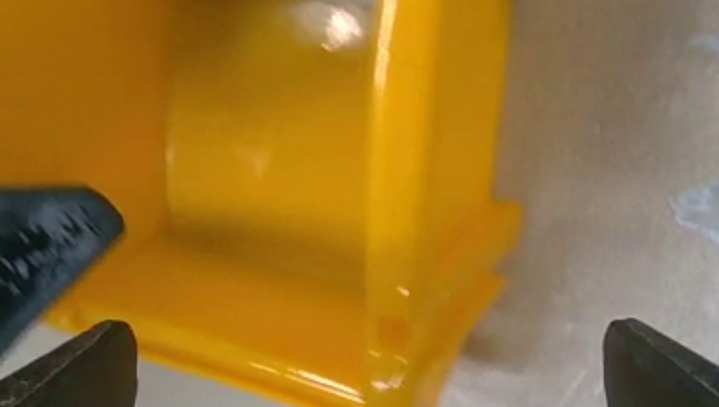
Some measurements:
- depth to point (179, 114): 24.9 cm
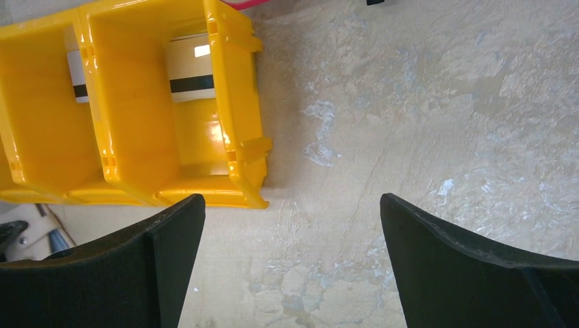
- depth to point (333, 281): 29.6 cm
